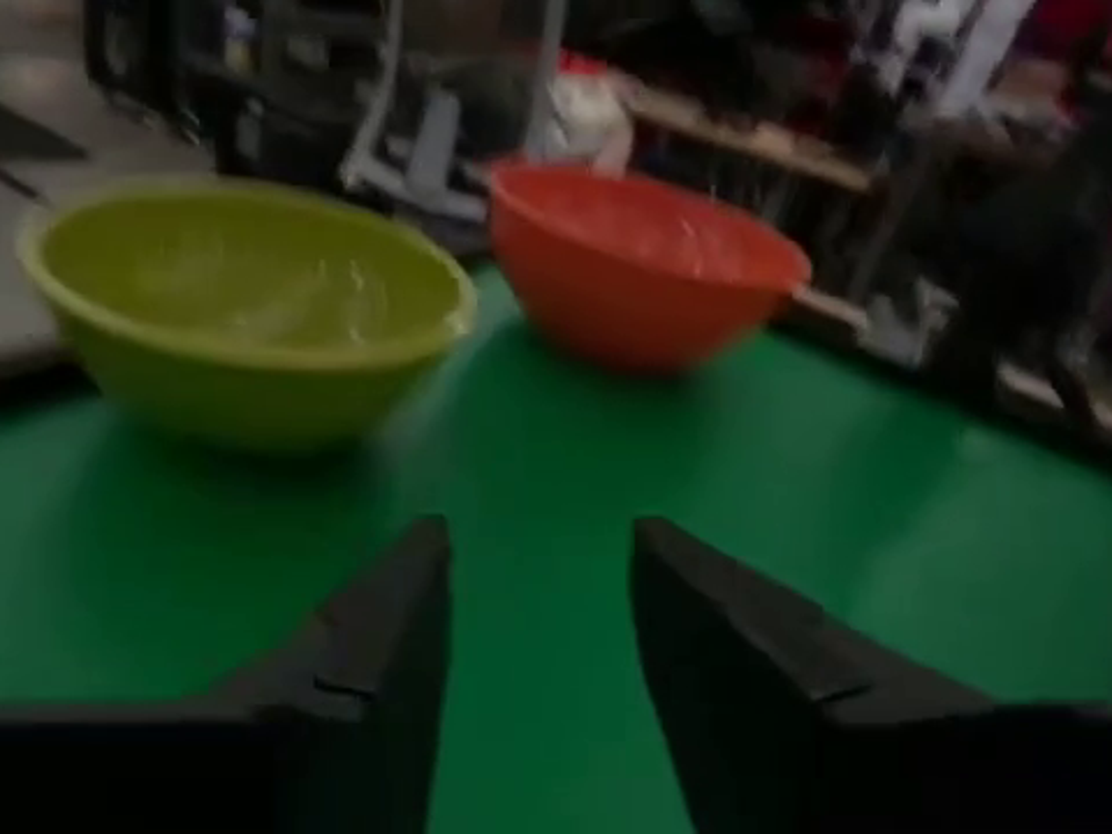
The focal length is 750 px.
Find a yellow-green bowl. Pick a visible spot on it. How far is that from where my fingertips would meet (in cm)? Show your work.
Where the fingertips would meet: at (552, 555), depth: about 11.0 cm
Yellow-green bowl: at (249, 304), depth: about 39.2 cm
Forward = object depth - fingertip depth = 39.2 - 11.0 = 28.2 cm
Right of the fingertips: about -13.2 cm
Down from the fingertips: about -8.2 cm
Distance = sqrt(forward^2 + right^2 + down^2) = sqrt(28.2^2 + (-13.2)^2 + (-8.2)^2) = 32.2 cm
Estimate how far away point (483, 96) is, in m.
1.93
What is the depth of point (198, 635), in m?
0.26
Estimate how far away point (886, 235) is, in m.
2.54
